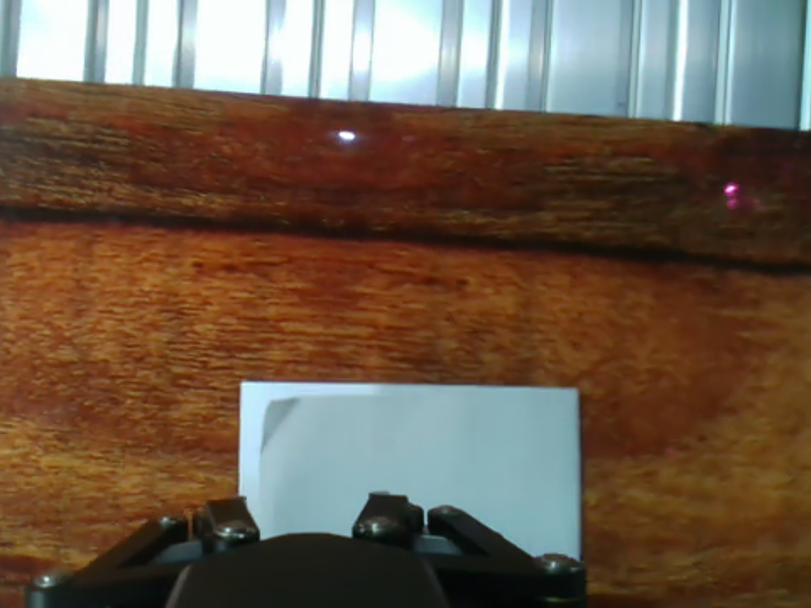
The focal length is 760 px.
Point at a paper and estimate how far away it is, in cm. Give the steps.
Location: (470, 448)
Opposite edges: (241, 466), (580, 473)
Span in pixels = √((580 - 241)² + (473 - 466)²) = 339 px
Actual span ≈ 15.1 cm
Depth = focal length × actual span / span in pixels = 760 × 15.1 / 339 = 33.9 cm
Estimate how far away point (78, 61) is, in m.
0.345
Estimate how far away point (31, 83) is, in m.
0.344
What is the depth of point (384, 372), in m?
0.341
